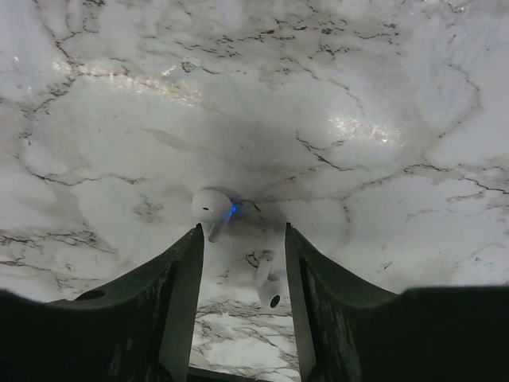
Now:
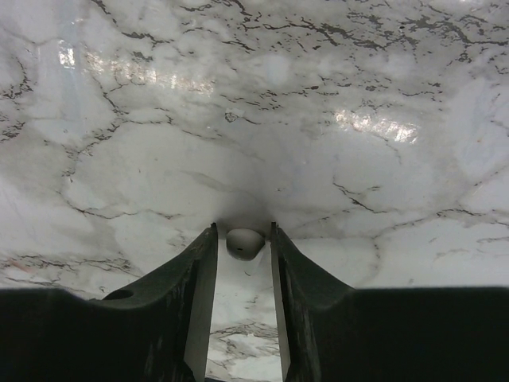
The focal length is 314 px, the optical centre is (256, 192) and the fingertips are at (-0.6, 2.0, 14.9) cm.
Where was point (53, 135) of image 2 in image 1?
[7, 91]
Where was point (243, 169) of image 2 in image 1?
[205, 124]
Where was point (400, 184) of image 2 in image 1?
[364, 137]
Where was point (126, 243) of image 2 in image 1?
[91, 213]
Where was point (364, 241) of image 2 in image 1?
[333, 203]
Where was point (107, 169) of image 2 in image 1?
[66, 129]
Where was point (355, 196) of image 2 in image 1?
[319, 152]
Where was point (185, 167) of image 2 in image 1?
[145, 124]
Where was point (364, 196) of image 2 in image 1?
[329, 151]
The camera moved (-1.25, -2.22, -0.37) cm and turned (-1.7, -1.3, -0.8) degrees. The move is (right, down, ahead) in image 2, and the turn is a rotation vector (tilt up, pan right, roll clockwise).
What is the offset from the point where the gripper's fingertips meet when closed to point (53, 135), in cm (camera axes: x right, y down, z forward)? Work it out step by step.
Match in image 1: (7, 91)
Lens distortion: small
Without the rotation = (7, 91) rotated by (1.7, 1.3, 0.8) degrees = (17, 79)
Disparity in y = 79 − 135 = -56 px
Pixels from centre = 79 − 192 = -113 px
Depth = (focal length × move down − pixels from centre × move ahead) / disparity = (314 × (-2.22) − (-113) × (-0.37)) / (-56) = (-697.08 − 41.81) / (-56) = -738.89 / (-56) = 13.2 cm
Right of the camera ≈ -8.7 cm
Down from the camera ≈ -2.4 cm
From the fingertips = (right, down, depth) − fingertips = (-8.7, -2.4, 13.2) − (-0.6, 2.0, 14.9) = (-8.1, -4.4, -1.7) cm
Would closing now pinch that exact spot? no
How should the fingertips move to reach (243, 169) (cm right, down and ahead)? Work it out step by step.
Match in image 1: (205, 124)
Lens distortion: small
Without the rotation = (205, 124) rotated by (1.7, 1.3, 0.8) degrees = (213, 114)
Disparity in y = 114 − 169 = -55 px
Pixels from centre = 114 − 192 = -78 px
Depth = (focal length × move down − pixels from centre × move ahead) / disparity = (314 × (-2.22) − (-78) × (-0.37)) / (-55) = (-697.08 − 28.86) / (-55) = -725.94 / (-55) = 13.2 cm
Right of the camera = (x − centre x) × depth / focal length = (243 − 256) × 13.2 / 314 = -0.5 cm
Down from the camera = (y − centre y) × depth / focal length = (169 − 192) × 13.2 / 314 = -1.0 cm
From the fingertips = (right, down, depth) − fingertips = (-0.5, -1.0, 13.2) − (-0.6, 2.0, 14.9) = (0.1, -3.0, -1.7) cm
Would closing now pinch that exact spot? no
